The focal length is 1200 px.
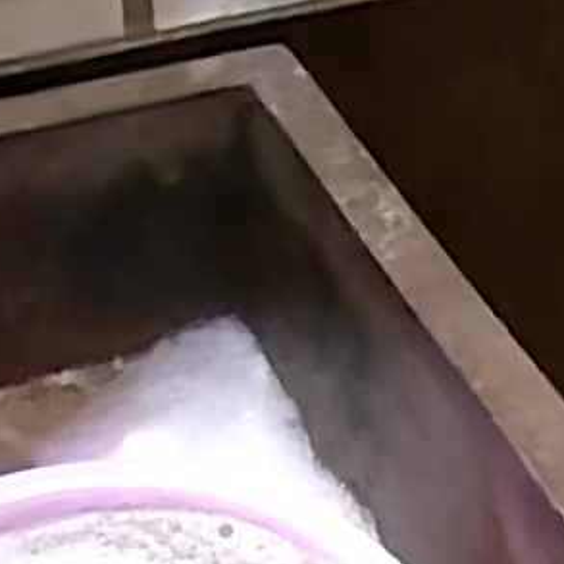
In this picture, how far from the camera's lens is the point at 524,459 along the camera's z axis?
1.742ft

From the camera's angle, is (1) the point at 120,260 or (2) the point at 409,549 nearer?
(2) the point at 409,549

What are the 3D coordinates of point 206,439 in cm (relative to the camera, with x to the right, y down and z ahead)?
(-4.9, 10.3, 78.2)

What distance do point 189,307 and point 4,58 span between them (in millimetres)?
206

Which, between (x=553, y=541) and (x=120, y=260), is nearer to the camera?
(x=553, y=541)

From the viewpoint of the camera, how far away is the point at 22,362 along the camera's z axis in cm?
80.2

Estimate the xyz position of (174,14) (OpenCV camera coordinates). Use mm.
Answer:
(-77, -191, 856)

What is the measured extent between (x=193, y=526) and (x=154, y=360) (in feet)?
0.753

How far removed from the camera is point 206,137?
0.745m

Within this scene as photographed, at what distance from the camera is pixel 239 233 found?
0.792m

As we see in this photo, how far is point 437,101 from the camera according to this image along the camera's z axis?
2.996ft

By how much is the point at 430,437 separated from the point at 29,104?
30.4 centimetres

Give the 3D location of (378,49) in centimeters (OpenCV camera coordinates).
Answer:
(7.0, -17.0, 87.4)

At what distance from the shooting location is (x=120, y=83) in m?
0.716

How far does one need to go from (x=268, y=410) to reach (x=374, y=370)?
0.508 ft

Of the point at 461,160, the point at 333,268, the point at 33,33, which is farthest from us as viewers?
the point at 461,160

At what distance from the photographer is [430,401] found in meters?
0.594

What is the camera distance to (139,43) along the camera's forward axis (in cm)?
79.1

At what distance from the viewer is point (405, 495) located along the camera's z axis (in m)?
0.647

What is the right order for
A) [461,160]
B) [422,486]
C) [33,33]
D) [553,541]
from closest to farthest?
[553,541]
[422,486]
[33,33]
[461,160]

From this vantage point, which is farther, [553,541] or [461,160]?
[461,160]

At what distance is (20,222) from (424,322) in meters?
0.272

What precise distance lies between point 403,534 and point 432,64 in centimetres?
38.5
